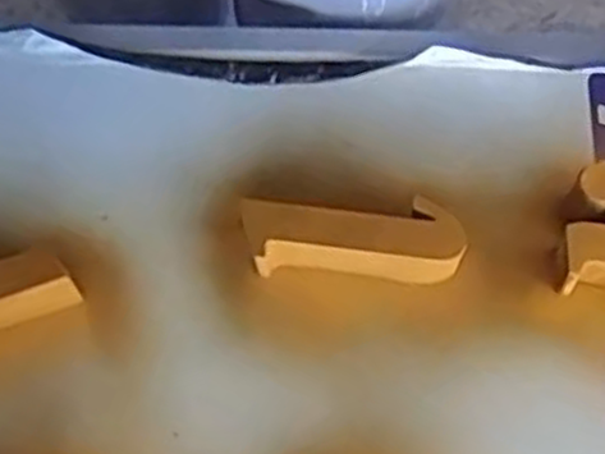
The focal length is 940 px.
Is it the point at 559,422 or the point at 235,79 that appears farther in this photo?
the point at 235,79

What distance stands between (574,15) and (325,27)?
3.525ft

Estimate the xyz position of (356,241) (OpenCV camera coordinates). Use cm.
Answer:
(3.1, 0.8, 54.0)

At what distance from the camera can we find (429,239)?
1.755 feet

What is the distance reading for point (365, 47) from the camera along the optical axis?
636 mm

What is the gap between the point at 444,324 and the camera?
552 millimetres

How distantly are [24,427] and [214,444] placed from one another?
0.366 ft

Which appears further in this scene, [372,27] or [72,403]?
[372,27]

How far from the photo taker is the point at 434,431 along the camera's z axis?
0.528 m

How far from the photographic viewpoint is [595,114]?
60.7 centimetres

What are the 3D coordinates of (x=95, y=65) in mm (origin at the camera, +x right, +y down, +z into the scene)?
(-138, -107, 625)

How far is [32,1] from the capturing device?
64.00 inches

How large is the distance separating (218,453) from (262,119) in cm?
21.2

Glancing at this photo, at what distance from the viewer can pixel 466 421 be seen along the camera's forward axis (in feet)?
1.741

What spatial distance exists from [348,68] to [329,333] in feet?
0.591

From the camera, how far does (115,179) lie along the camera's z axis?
1.971ft

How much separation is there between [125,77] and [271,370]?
0.219 m

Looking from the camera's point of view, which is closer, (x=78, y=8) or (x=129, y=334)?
(x=129, y=334)

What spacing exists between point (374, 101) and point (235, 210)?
0.119 metres

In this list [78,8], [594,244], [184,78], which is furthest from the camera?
[78,8]

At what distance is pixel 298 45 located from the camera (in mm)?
637

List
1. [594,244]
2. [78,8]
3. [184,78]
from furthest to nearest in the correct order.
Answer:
[78,8]
[184,78]
[594,244]

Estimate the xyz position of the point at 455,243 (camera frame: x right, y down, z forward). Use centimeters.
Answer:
(8.7, 0.9, 53.2)
